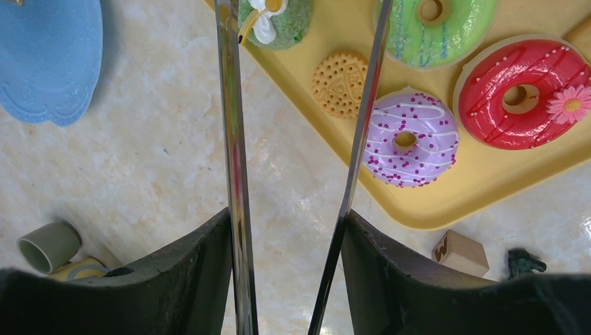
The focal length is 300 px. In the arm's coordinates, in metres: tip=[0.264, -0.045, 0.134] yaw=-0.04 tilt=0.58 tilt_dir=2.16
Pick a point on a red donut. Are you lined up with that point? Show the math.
Red donut: pixel (534, 63)
Going straight down, the gripper lands at: (340, 143)
Gap right in the image ≈ 0.109 m
Gap up in the image ≈ 0.068 m
Image right, in the arm's axes = (cos(yaw), sin(yaw)) = (cos(-0.04), sin(-0.04)) = (0.999, -0.040)
Image up, in the arm's axes = (-sin(yaw), cos(yaw)) = (0.040, 0.999)
Move = gap right × image right + gap up × image up = 0.109 × (0.999, -0.040) + 0.068 × (0.040, 0.999) = (0.112, 0.064) m
New position = tip + move = (0.264, -0.045) + (0.112, 0.064) = (0.376, 0.019) m
Length of the move = √(0.112² + 0.064²) = 0.129 m
Lined up (within 0.02 m)? 0.129 ≥ 0.02, so no
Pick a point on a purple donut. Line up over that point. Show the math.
Purple donut: pixel (411, 116)
Going straight down, the gripper lands at: (340, 143)
Gap right in the image ≈ 0.051 m
Gap up in the image ≈ 0.033 m
Image right, in the arm's axes = (cos(yaw), sin(yaw)) = (cos(-0.04), sin(-0.04)) = (0.999, -0.040)
Image up, in the arm's axes = (-sin(yaw), cos(yaw)) = (0.040, 0.999)
Move = gap right × image right + gap up × image up = 0.051 × (0.999, -0.040) + 0.033 × (0.040, 0.999) = (0.052, 0.031) m
New position = tip + move = (0.264, -0.045) + (0.052, 0.031) = (0.316, -0.014) m
Length of the move = √(0.052² + 0.031²) = 0.061 m
Lined up to begin with (within 0.02 m)? 0.061 ≥ 0.02, so no
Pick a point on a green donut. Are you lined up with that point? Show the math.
Green donut: pixel (290, 22)
Going straight down, the gripper lands at: (340, 143)
Gap right in the image ≈ -0.035 m
Gap up in the image ≈ 0.089 m
Image right, in the arm's axes = (cos(yaw), sin(yaw)) = (cos(-0.04), sin(-0.04)) = (0.999, -0.040)
Image up, in the arm's axes = (-sin(yaw), cos(yaw)) = (0.040, 0.999)
Move = gap right × image right + gap up × image up = -0.035 × (0.999, -0.040) + 0.089 × (0.040, 0.999) = (-0.031, 0.090) m
New position = tip + move = (0.264, -0.045) + (-0.031, 0.090) = (0.233, 0.045) m
Length of the move = √((-0.031)² + 0.090²) = 0.095 m
Lined up (within 0.02 m)? 0.095 ≥ 0.02, so no
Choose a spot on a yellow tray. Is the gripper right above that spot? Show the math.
Yellow tray: pixel (491, 174)
Going straight down, the gripper lands at: (340, 143)
Gap right in the image ≈ 0.114 m
Gap up in the image ≈ -0.010 m
Image right, in the arm's axes = (cos(yaw), sin(yaw)) = (cos(-0.04), sin(-0.04)) = (0.999, -0.040)
Image up, in the arm's axes = (-sin(yaw), cos(yaw)) = (0.040, 0.999)
Move = gap right × image right + gap up × image up = 0.114 × (0.999, -0.040) + (-0.010) × (0.040, 0.999) = (0.113, -0.015) m
New position = tip + move = (0.264, -0.045) + (0.113, -0.015) = (0.377, -0.060) m
Length of the move = √(0.113² + (-0.015)²) = 0.114 m
Lined up (within 0.02 m)? 0.114 ≥ 0.02, so no
